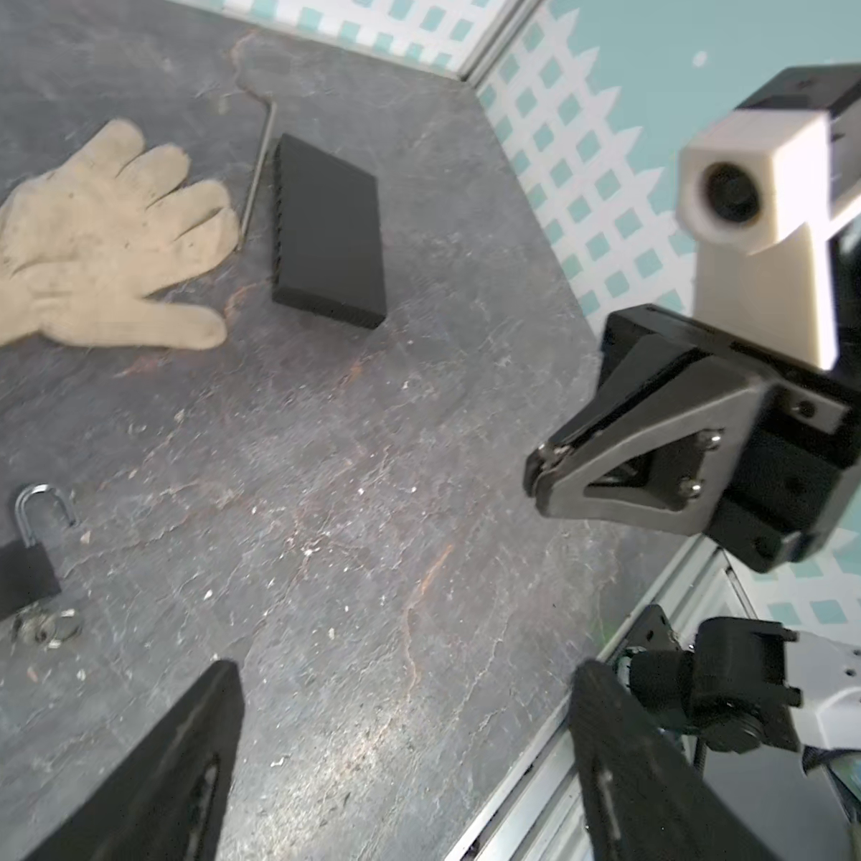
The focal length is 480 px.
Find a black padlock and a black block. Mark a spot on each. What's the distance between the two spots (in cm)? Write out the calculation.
Black padlock: pixel (11, 575), depth ≈ 24.7 cm
Black block: pixel (328, 232), depth ≈ 43.1 cm
Gap across the image ≈ 26.7 cm
Depth gap = 43.1 - 24.7 = 18.4 cm
Distance = √(gap across the image² + depth gap²) = √(26.7² + 18.4²) = 32.4 cm
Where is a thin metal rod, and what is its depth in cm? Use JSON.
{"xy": [257, 170], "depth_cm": 43.8}
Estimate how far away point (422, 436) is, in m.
0.446
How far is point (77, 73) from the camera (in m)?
0.373
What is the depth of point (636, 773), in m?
0.068
